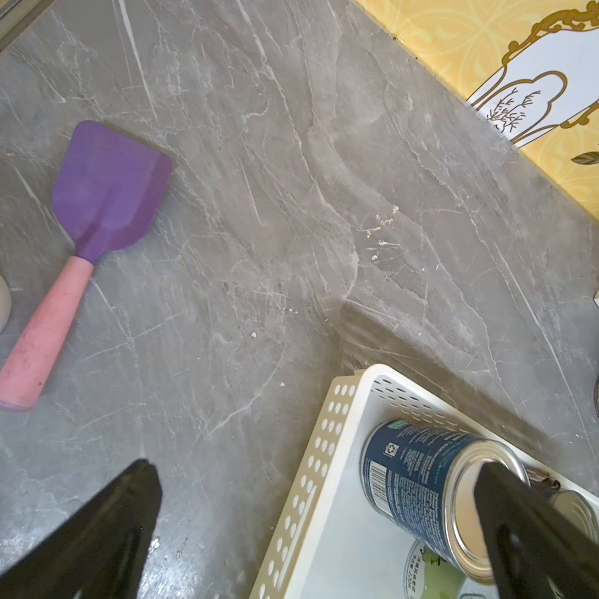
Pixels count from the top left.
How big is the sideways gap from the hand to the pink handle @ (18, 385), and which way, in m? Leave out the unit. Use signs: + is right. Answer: -0.183
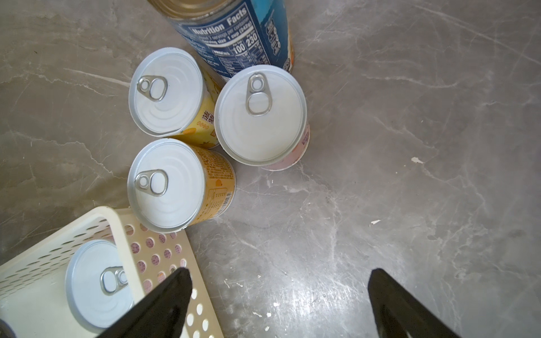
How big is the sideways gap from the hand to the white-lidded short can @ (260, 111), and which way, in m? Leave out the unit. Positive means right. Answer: -0.013
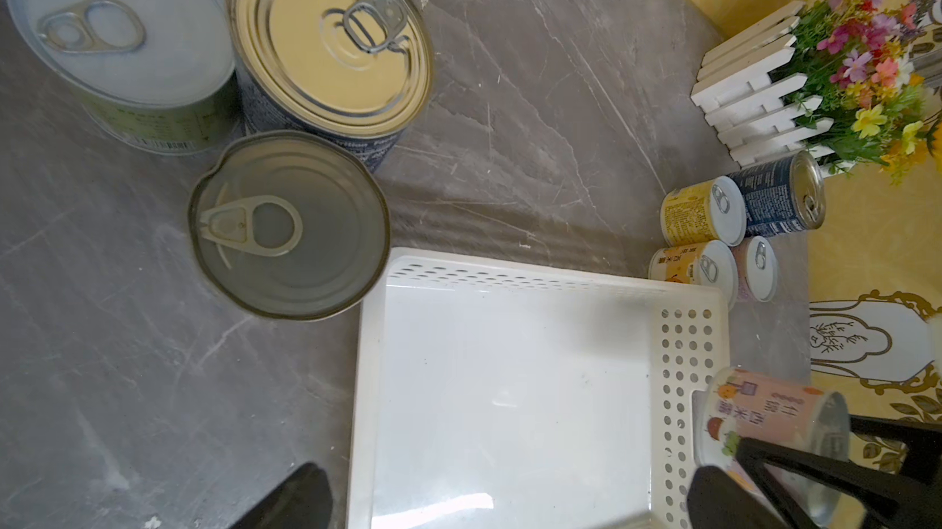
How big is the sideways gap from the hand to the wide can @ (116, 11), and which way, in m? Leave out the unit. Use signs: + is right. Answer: -0.170
